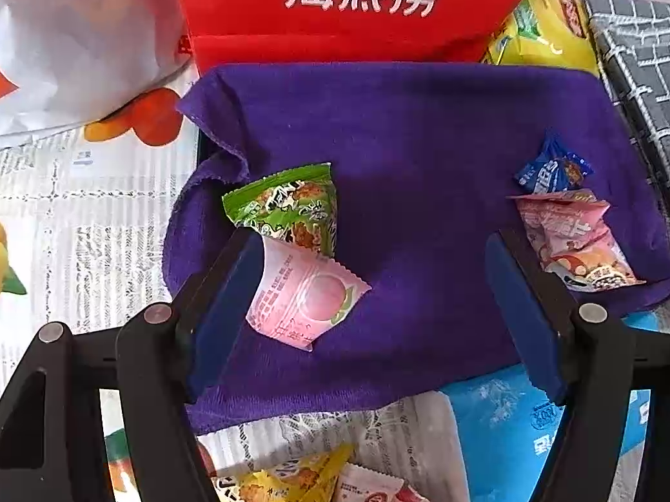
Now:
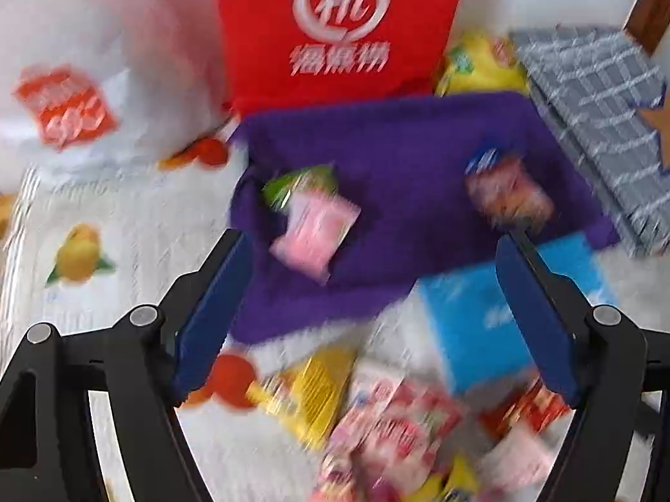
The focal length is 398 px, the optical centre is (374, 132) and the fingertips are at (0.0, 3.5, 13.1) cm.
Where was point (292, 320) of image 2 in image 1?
[262, 404]
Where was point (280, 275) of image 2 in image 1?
[248, 338]
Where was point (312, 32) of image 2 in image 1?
out of view
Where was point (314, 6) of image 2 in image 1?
out of view
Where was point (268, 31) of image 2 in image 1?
out of view
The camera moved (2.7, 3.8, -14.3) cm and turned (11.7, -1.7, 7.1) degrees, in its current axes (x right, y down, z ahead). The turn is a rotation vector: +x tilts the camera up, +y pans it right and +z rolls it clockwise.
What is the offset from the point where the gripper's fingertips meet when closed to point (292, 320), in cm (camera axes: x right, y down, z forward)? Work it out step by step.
Same point in image 1: (262, 404)
Lens distortion: too large to triangulate
Estimated depth ≈ 26.9 cm
Right of the camera ≈ -6.2 cm
Down from the camera ≈ 14.1 cm
Offset = (right, down, depth) - fingertips = (-6.2, 14.1, 26.9) - (0.0, 3.5, 13.1) = (-6.2, 10.6, 13.8) cm
If I closed now, would that point be between the fingertips? no
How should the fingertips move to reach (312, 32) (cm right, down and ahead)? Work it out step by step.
Same point in image 1: out of view, so can't triangulate
Estimated depth ≈ 36.0 cm
Right of the camera ≈ -5.8 cm
Down from the camera ≈ -9.3 cm
Offset = (right, down, depth) - fingertips = (-5.8, -9.3, 36.0) - (0.0, 3.5, 13.1) = (-5.8, -12.8, 22.9) cm
If I closed now, would that point be between the fingertips? no
